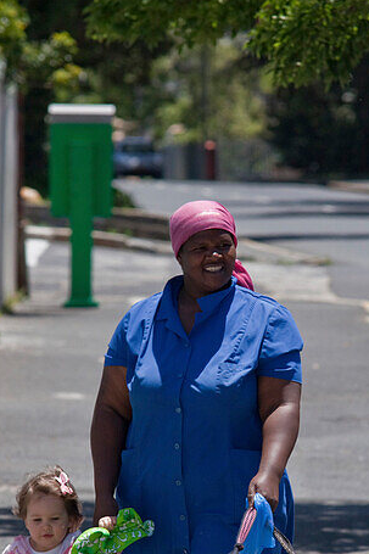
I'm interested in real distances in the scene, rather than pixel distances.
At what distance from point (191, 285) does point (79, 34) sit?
68244 mm

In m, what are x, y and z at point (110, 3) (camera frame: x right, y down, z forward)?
(-0.49, -1.81, 23.39)

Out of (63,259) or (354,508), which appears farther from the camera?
(63,259)

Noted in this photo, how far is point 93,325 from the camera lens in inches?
1694

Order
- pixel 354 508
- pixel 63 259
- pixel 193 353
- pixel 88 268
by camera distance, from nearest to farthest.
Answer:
pixel 193 353
pixel 354 508
pixel 88 268
pixel 63 259

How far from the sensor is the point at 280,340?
34.4ft

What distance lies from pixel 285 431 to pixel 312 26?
892cm

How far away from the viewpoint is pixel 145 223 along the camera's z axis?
70707 millimetres

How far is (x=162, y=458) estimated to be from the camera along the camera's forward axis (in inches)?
407

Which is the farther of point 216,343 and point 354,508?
point 354,508

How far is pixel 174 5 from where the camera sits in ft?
75.5

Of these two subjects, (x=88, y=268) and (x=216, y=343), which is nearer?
(x=216, y=343)

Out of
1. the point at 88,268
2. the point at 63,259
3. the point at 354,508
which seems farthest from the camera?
the point at 63,259

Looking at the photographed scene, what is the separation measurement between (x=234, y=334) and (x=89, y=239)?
117 feet

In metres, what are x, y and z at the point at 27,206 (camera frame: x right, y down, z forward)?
(-3.39, -1.52, 76.26)

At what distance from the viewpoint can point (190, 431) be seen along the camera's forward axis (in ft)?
33.9

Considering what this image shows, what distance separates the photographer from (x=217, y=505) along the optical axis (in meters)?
10.3

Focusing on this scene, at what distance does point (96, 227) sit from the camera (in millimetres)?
70654

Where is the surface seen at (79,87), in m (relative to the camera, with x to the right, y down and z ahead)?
(-1.77, -3.21, 59.94)

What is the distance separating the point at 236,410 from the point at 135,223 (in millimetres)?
60488

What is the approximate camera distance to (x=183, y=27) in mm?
23627

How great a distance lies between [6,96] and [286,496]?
35132 millimetres

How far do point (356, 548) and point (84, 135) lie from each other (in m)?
28.7
